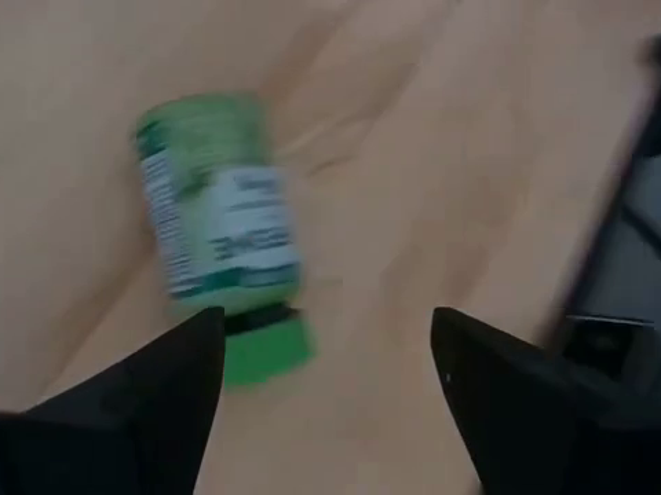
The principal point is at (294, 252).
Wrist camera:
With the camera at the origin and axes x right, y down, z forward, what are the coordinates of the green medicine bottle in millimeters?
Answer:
(-26, -24, 146)
